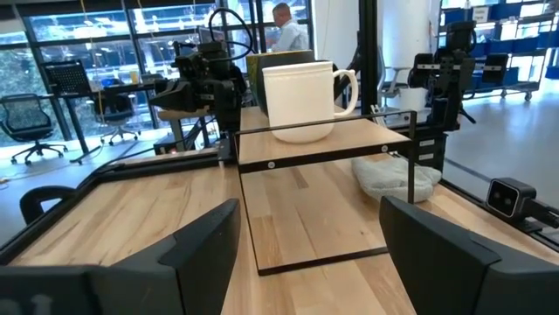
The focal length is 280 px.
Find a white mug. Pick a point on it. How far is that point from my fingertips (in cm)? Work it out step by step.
Where the fingertips would meet: at (308, 209), depth ≈ 11.0 cm
White mug: at (298, 83), depth ≈ 33.2 cm
Ahead = object depth − fingertip depth = 33.2 − 11.0 = 22.2 cm
Right of the fingertips ≈ 0.9 cm
Down from the fingertips ≈ -10.9 cm
Distance = √(ahead² + right² + down²) = √(22.2² + 0.9² + (-10.9)²) = 24.7 cm
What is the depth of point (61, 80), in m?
3.362
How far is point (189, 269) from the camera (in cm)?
6.4
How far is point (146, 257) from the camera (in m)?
0.062
